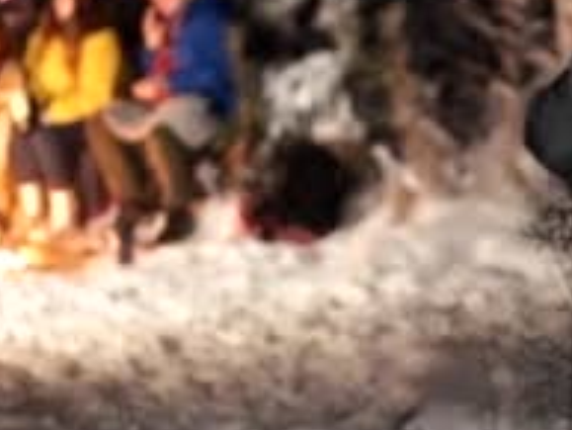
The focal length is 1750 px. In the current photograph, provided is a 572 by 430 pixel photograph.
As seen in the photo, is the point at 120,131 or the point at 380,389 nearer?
the point at 380,389

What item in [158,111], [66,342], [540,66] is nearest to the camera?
[66,342]

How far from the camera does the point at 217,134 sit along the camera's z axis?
1159cm

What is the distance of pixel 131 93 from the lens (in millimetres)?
11550

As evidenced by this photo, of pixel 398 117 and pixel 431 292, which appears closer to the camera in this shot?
pixel 431 292

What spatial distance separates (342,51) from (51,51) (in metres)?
2.38

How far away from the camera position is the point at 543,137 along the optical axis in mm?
3025

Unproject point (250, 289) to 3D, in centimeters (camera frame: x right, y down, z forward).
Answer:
(-20, 42, 994)

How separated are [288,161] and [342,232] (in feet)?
1.93

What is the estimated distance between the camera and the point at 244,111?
39.1 ft

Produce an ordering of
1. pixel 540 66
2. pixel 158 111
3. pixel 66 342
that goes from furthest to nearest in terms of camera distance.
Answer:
pixel 540 66 → pixel 158 111 → pixel 66 342

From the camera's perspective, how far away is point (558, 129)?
2.99 m

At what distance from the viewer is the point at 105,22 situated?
11434mm

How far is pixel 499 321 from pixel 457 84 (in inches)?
295

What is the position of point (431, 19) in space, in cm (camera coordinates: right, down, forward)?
(155, -210, 1873)

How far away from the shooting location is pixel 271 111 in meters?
12.1

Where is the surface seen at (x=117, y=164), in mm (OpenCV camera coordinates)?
(-1077, -323, 11322)

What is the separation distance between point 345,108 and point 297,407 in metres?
4.93

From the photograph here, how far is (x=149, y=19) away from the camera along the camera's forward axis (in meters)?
11.8

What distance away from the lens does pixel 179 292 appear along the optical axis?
984cm

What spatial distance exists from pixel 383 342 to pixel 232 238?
270 cm

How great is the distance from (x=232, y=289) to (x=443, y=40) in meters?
8.90

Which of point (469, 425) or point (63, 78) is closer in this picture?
point (469, 425)
